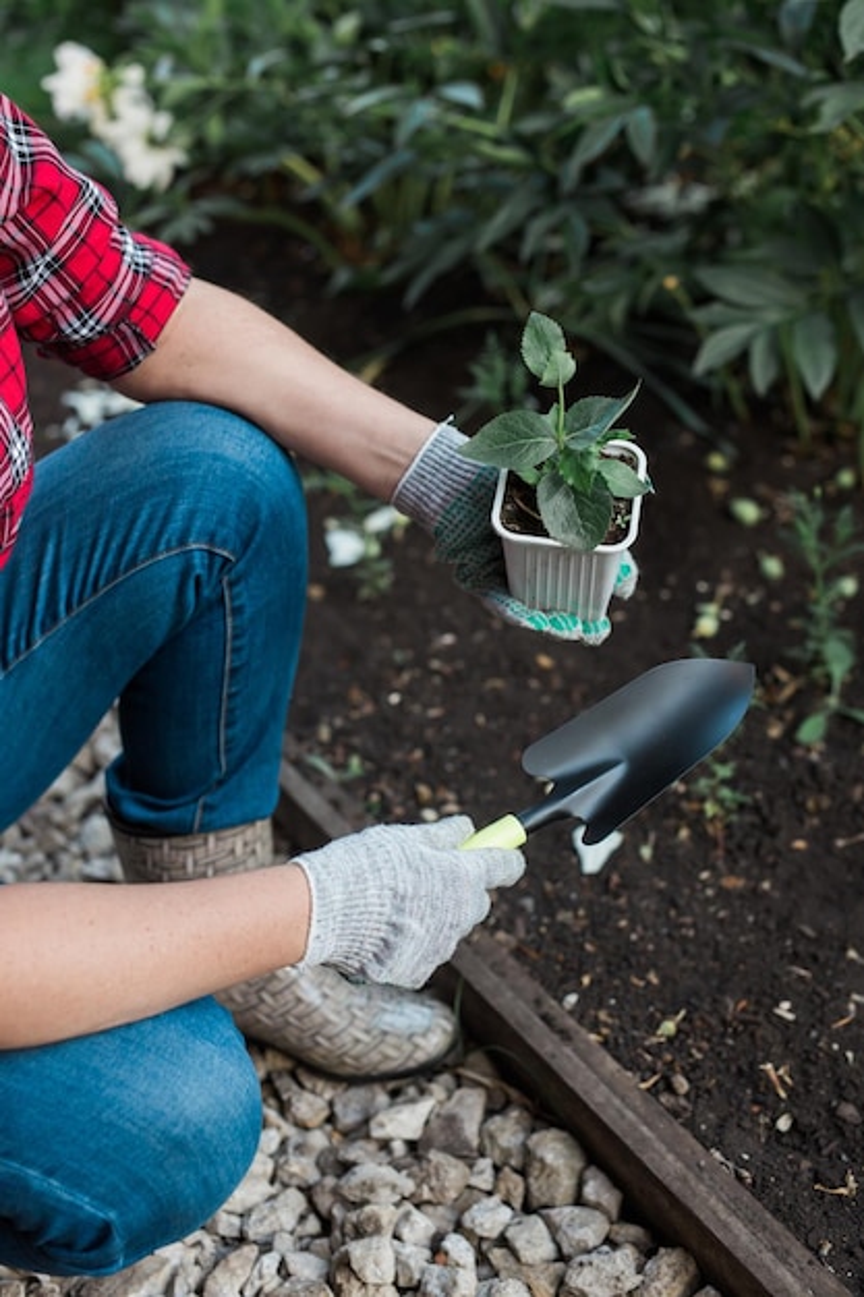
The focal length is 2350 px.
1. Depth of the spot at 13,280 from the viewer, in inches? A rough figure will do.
About 55in.
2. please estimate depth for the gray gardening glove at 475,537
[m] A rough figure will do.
About 1.47m.
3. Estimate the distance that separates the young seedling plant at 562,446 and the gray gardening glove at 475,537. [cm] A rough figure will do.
About 13cm.
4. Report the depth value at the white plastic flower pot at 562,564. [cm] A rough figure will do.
About 140cm.
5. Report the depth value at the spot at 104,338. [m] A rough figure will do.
About 1.44m.
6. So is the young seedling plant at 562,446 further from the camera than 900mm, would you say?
Yes.
